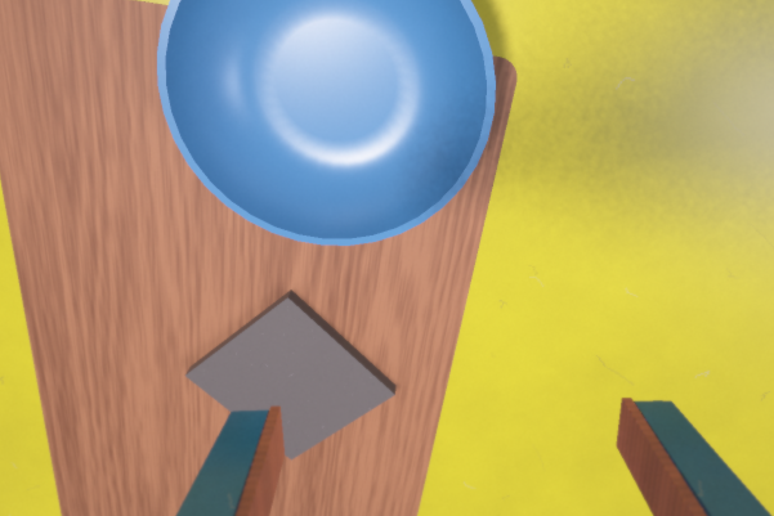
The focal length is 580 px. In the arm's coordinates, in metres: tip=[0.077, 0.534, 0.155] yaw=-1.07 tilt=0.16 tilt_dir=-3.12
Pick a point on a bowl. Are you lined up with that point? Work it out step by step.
Bowl: pixel (326, 76)
Spot straight below the gripper: (445, 186)
Gap right in the image ≈ -0.046 m
Gap up in the image ≈ 0.037 m
Image right, in the arm's axes = (cos(yaw), sin(yaw)) = (cos(-1.07), sin(-1.07)) = (0.480, -0.877)
Image up, in the arm's axes = (-sin(yaw), cos(yaw)) = (0.877, 0.480)
Move = gap right × image right + gap up × image up = -0.046 × (0.480, -0.877) + 0.037 × (0.877, 0.480) = (0.010, 0.058) m
Goal = tip + move = (0.077, 0.534) + (0.010, 0.058) = (0.087, 0.592) m
Distance to move = √(0.010² + 0.058²) = 0.059 m
Lined up (within 0.02 m)? 0.059 ≥ 0.02, so no
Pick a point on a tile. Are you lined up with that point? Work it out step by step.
Tile: pixel (292, 373)
Spot straight below the gripper: (445, 186)
Gap right in the image ≈ -0.073 m
Gap up in the image ≈ -0.108 m
Image right, in the arm's axes = (cos(yaw), sin(yaw)) = (cos(-1.07), sin(-1.07)) = (0.480, -0.877)
Image up, in the arm's axes = (-sin(yaw), cos(yaw)) = (0.877, 0.480)
Move = gap right × image right + gap up × image up = -0.073 × (0.480, -0.877) + (-0.108) × (0.877, 0.480) = (-0.130, 0.012) m
Goal = tip + move = (0.077, 0.534) + (-0.130, 0.012) = (-0.053, 0.546) m
Distance to move = √((-0.130)² + 0.012²) = 0.131 m
Lined up (within 0.02 m)? 0.131 ≥ 0.02, so no
